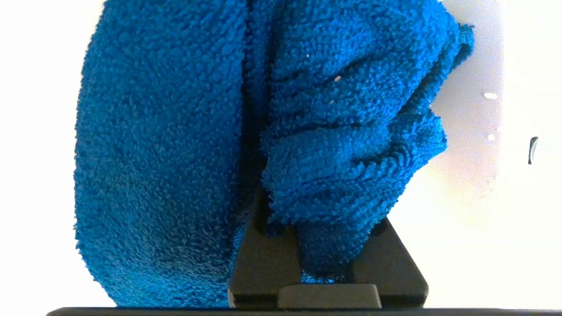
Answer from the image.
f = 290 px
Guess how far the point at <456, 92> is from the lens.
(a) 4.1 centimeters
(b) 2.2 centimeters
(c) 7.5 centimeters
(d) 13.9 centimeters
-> (d) 13.9 centimeters
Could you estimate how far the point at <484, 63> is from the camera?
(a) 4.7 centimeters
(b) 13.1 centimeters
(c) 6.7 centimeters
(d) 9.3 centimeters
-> (b) 13.1 centimeters
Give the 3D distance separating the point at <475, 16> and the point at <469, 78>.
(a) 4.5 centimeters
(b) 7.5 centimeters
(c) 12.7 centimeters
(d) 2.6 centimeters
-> (d) 2.6 centimeters
